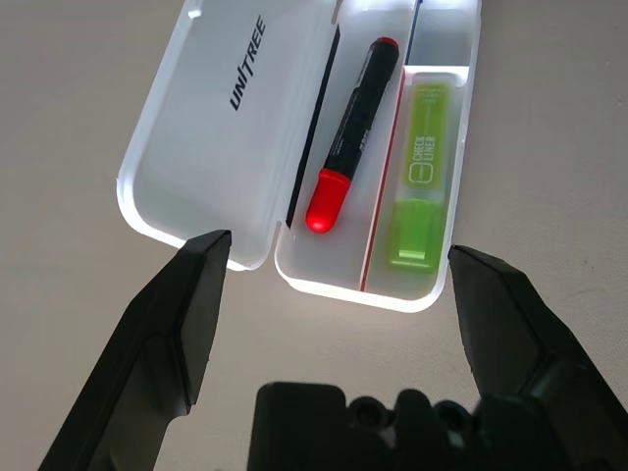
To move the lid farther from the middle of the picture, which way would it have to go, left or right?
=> left
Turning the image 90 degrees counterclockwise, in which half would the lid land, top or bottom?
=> bottom
